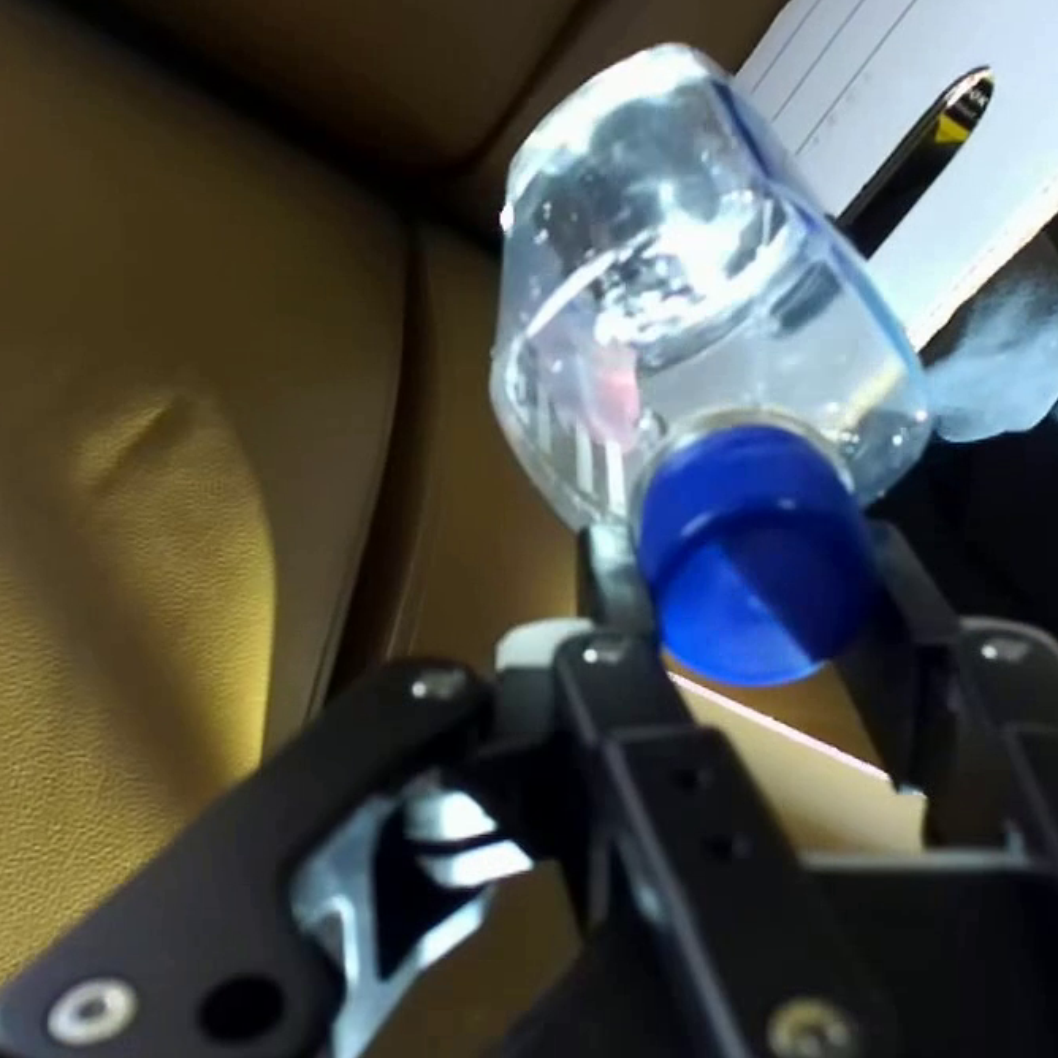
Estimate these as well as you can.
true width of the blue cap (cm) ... 3
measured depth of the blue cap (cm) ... 15
